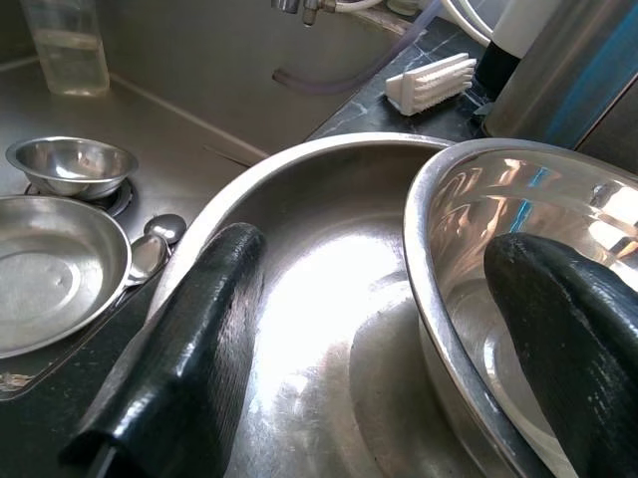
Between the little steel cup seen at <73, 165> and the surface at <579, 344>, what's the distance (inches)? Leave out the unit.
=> 19.9
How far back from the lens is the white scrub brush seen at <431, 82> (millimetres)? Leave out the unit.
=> 245
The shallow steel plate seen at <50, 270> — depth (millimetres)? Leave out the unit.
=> 363
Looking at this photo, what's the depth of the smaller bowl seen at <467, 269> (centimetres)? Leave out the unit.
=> 15.1
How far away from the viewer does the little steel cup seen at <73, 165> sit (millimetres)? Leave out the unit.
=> 446
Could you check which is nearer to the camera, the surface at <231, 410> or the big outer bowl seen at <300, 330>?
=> surface at <231, 410>
